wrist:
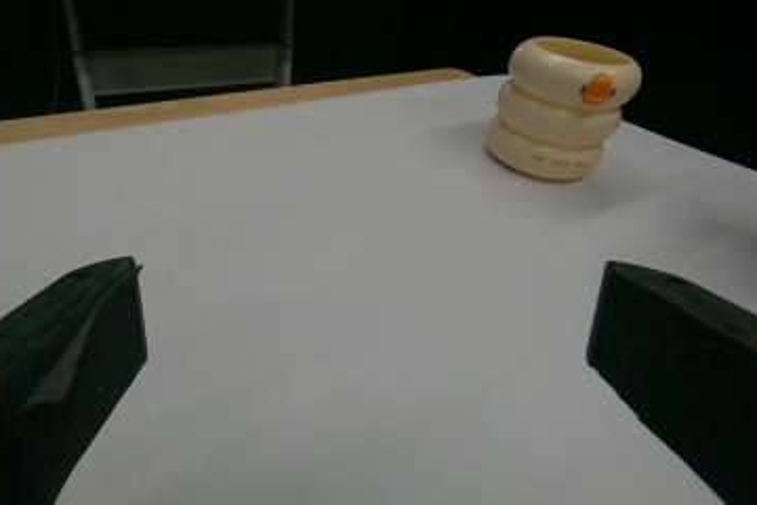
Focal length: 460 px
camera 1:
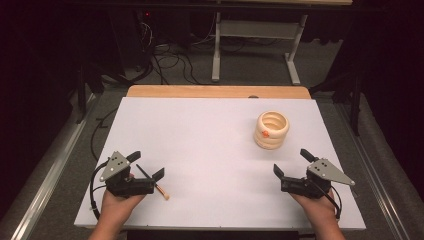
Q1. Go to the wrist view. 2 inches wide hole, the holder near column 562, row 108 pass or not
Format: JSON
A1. {"estimate": false}

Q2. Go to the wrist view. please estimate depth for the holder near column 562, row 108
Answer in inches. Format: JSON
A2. {"estimate_in": 14.2}

